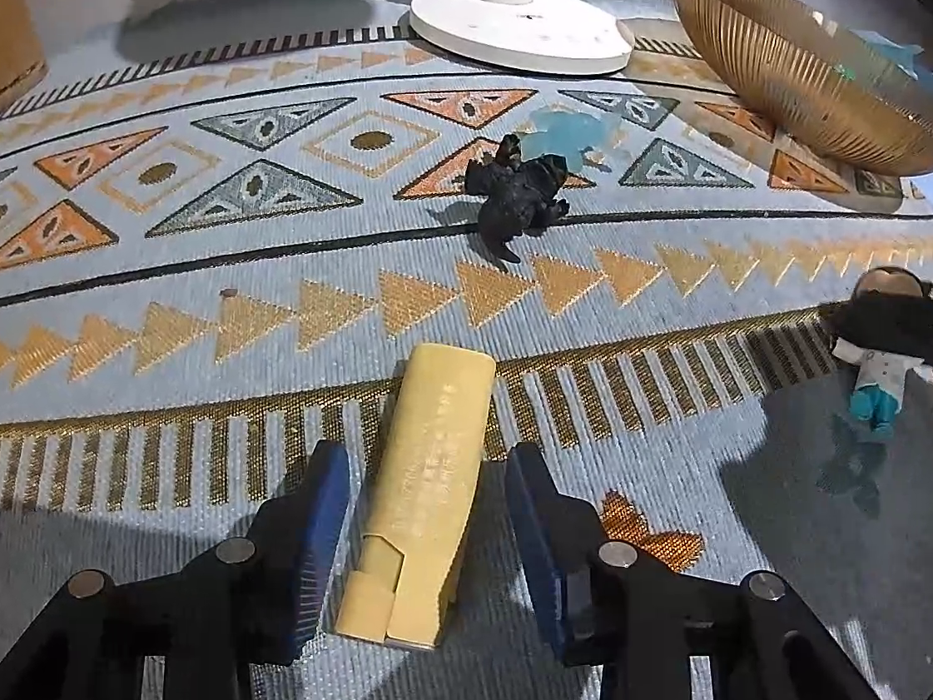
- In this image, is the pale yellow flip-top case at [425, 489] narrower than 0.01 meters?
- no
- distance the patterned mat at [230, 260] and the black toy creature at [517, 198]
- 0.104 meters
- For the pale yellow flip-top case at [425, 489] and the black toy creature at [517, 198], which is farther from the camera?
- the black toy creature
